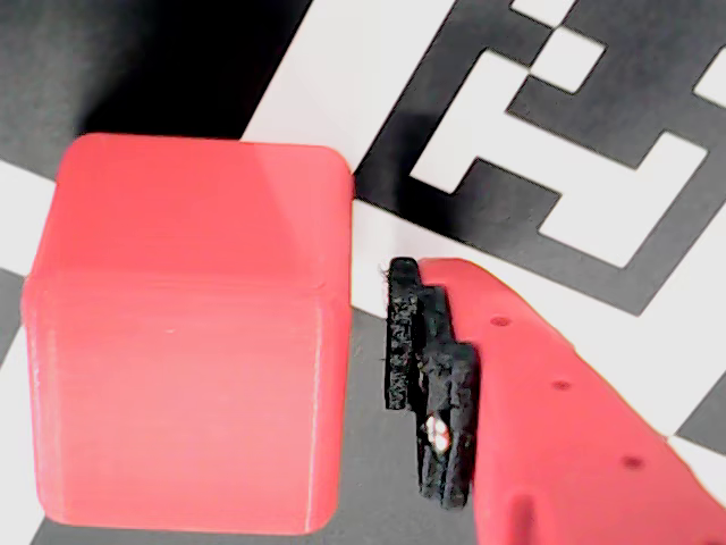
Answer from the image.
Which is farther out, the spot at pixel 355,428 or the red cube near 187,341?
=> the spot at pixel 355,428
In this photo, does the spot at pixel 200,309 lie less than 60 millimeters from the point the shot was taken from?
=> no
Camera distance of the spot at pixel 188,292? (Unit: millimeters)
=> 102 millimeters
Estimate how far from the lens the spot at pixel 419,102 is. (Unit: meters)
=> 0.135 meters
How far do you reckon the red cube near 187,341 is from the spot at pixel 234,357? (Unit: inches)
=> 0.3 inches
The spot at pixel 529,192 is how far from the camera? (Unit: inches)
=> 5.6 inches
